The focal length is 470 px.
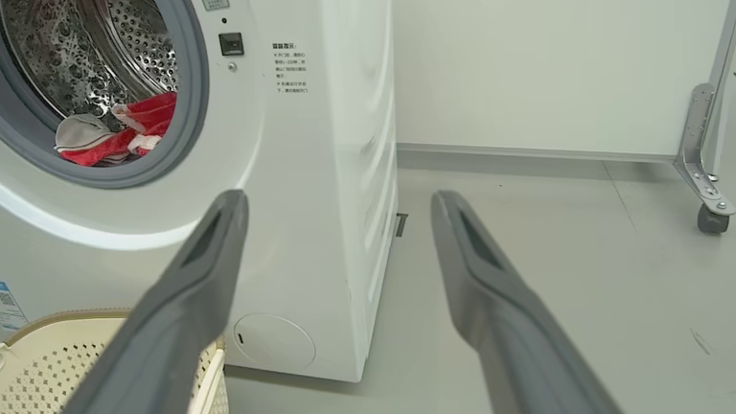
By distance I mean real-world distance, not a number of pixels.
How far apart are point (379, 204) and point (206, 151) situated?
29.6cm

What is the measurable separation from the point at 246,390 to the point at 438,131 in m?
0.663

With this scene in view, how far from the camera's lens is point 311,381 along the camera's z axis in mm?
626

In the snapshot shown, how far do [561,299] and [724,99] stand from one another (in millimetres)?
517

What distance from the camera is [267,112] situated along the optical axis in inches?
16.10

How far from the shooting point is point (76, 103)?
650 mm

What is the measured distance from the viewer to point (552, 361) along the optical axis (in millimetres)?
72

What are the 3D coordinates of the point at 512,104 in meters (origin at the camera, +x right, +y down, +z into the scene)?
(0.286, -0.209, 0.983)

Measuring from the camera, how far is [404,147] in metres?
1.070

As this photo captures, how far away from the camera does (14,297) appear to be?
2.017 feet

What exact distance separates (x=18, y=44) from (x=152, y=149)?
27.6 centimetres

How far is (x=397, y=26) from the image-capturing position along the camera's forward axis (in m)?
0.938

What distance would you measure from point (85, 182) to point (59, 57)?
0.879 feet

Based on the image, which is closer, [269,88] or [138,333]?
[138,333]

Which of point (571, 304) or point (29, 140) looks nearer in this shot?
point (29, 140)

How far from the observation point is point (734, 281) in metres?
0.779

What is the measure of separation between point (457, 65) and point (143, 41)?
590 mm

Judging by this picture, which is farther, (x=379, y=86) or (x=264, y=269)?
(x=379, y=86)

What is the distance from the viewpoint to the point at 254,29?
38.7 cm

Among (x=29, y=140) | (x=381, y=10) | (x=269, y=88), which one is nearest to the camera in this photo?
(x=269, y=88)

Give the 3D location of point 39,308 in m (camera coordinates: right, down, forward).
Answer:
(-0.463, 0.143, 0.617)

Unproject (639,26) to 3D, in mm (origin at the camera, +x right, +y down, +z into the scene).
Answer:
(482, -325, 877)

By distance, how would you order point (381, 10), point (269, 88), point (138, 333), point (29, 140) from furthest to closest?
point (381, 10) > point (29, 140) > point (269, 88) > point (138, 333)
